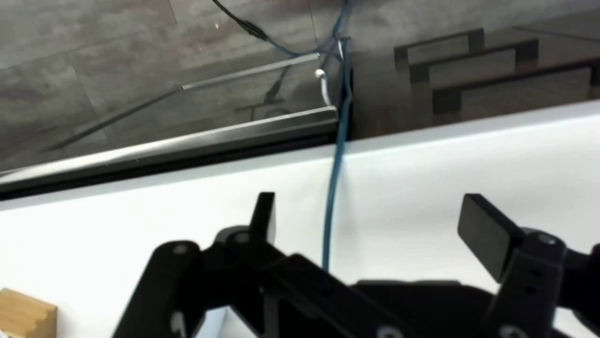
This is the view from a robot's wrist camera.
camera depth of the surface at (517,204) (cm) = 38
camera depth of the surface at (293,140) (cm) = 44
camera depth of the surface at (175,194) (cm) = 44
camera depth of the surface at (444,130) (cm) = 39
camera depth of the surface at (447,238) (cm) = 41
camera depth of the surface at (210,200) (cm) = 43
